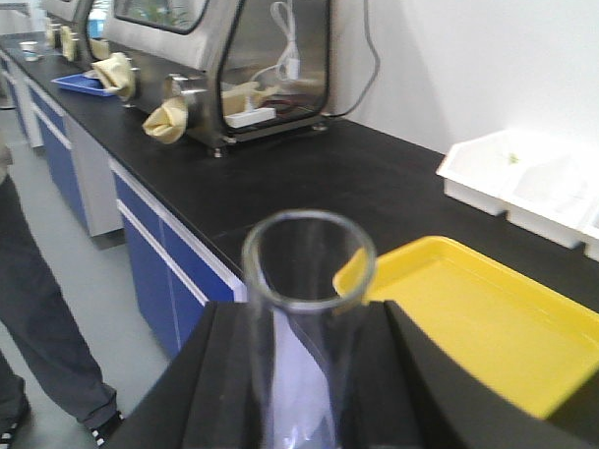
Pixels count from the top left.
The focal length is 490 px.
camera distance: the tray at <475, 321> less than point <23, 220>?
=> Yes.
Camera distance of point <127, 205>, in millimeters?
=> 1452 mm.
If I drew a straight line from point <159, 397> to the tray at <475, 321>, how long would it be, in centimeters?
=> 70.9 cm.
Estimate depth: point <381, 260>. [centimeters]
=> 81.0 cm.
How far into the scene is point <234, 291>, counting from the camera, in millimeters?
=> 942 mm.
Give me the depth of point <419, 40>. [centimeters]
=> 127.9 cm.
